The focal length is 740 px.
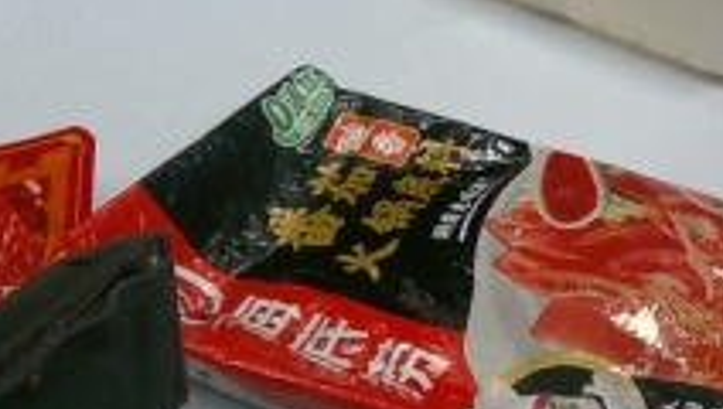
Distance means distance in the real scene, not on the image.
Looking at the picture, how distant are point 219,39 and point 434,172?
0.167m

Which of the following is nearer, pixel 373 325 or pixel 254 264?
pixel 373 325

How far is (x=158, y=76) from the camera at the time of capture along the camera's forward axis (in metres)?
0.342

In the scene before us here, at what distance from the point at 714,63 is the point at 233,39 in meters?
0.242

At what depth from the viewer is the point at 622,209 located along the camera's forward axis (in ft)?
0.718

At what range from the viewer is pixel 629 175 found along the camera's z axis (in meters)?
0.239

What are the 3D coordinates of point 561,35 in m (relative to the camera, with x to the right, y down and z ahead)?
(0.110, -0.093, 0.402)

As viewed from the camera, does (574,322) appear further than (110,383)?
Yes

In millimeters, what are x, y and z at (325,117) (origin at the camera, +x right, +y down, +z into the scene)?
(-12, -31, 277)

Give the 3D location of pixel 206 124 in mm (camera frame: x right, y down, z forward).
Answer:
(-61, -32, 310)

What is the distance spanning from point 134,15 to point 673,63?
10.95 inches

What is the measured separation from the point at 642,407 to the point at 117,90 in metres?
0.254

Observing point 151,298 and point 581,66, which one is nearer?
point 151,298

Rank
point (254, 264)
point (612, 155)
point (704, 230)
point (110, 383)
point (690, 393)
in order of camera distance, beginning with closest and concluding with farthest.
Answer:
point (110, 383) → point (690, 393) → point (704, 230) → point (254, 264) → point (612, 155)

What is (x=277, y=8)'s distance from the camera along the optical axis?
409 mm

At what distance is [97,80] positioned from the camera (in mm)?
335

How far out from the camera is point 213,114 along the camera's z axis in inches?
12.49

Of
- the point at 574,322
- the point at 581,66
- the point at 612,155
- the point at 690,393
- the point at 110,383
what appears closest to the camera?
the point at 110,383

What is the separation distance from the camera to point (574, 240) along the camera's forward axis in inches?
8.20

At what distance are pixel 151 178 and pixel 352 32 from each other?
0.631 feet

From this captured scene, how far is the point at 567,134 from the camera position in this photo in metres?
0.318

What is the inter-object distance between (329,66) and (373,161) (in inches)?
4.26

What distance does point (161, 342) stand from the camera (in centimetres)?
8.2
